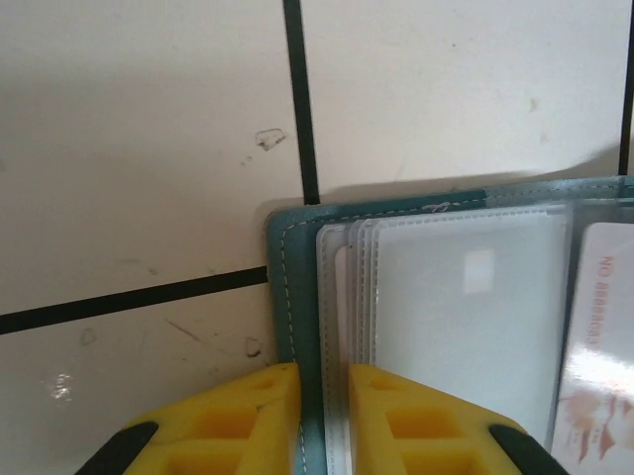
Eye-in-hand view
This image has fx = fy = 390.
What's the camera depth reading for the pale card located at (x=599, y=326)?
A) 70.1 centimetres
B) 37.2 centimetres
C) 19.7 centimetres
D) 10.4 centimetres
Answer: D
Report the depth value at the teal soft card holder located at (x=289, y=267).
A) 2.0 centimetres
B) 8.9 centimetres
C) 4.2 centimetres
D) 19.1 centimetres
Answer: B
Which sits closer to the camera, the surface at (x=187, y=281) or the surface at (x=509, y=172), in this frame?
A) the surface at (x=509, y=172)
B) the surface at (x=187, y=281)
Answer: B
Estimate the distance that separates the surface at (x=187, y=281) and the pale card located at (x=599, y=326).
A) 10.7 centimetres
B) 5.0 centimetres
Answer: A
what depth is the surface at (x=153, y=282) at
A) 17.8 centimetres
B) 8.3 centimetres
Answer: B
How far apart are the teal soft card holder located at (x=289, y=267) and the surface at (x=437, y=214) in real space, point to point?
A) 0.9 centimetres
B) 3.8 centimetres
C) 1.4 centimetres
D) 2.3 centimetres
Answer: B
